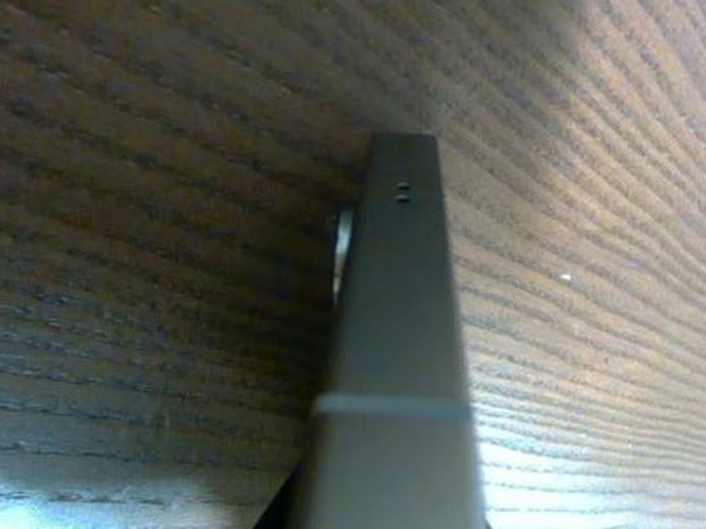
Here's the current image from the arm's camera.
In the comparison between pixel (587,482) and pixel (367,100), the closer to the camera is pixel (367,100).
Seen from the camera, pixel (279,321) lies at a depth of 8 cm.
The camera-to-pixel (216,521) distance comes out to 9 cm.
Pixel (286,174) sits 7 cm from the camera.
